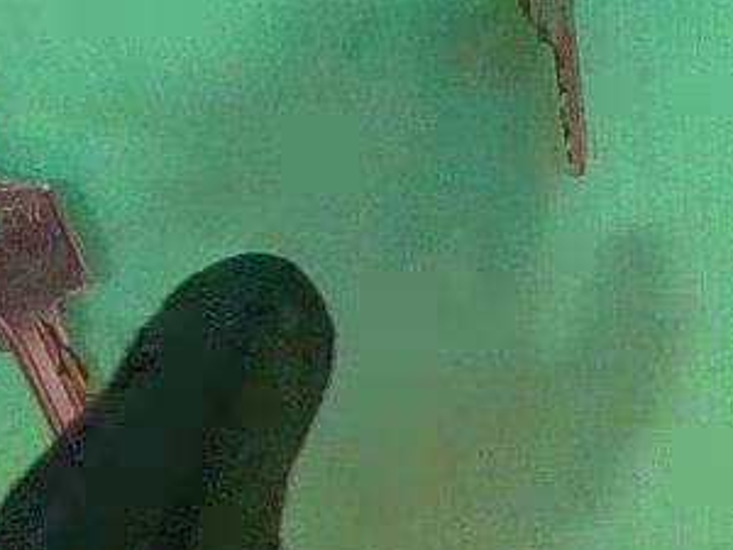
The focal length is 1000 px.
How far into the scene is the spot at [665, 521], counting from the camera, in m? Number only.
0.200
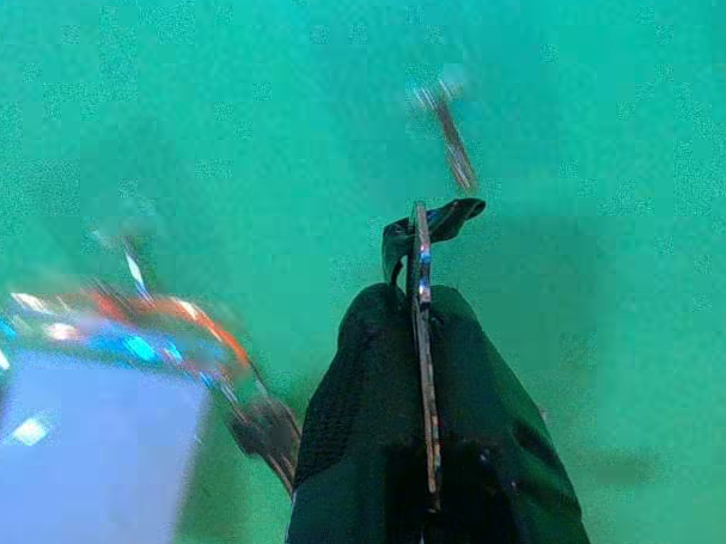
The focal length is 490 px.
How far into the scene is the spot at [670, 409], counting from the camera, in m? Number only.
0.148
